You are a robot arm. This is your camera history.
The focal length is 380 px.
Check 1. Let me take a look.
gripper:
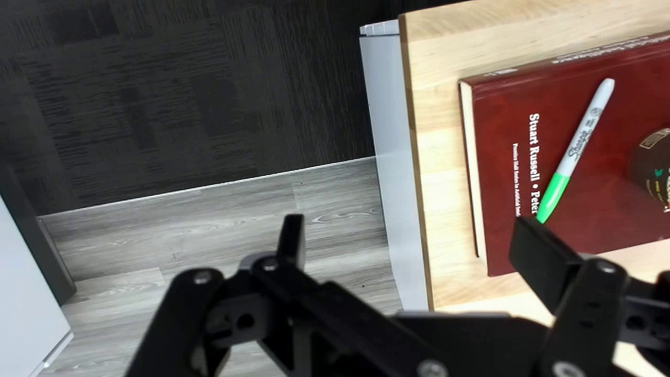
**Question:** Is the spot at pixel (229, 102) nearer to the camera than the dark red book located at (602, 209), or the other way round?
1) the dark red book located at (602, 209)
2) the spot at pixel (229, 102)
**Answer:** 1

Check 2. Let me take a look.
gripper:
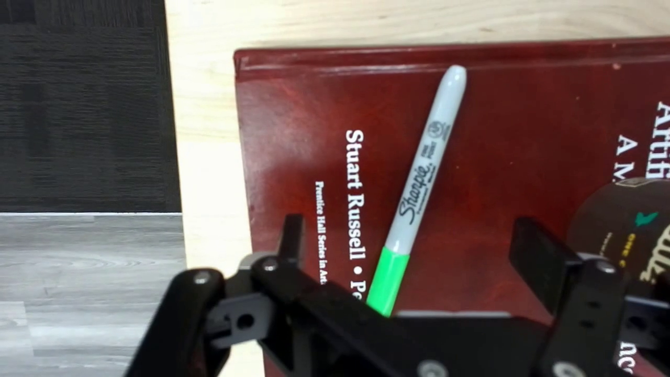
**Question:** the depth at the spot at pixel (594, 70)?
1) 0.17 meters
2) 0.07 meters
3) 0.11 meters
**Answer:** 1

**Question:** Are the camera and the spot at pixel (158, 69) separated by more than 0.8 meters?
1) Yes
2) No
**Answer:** 1

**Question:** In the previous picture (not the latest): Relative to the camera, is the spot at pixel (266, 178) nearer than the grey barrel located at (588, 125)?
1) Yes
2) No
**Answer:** 2

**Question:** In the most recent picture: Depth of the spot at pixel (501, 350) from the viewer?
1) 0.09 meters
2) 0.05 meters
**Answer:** 1

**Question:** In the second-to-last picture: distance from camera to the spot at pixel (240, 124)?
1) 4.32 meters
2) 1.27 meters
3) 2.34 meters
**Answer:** 2

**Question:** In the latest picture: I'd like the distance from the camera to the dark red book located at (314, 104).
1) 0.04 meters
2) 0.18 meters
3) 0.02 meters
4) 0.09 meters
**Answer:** 2

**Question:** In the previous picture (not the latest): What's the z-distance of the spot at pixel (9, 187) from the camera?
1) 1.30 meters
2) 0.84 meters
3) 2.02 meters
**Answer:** 1

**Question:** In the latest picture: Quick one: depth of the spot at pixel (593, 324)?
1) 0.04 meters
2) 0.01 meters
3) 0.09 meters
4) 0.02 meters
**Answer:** 3

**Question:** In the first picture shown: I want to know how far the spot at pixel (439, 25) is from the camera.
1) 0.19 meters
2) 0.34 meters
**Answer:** 2

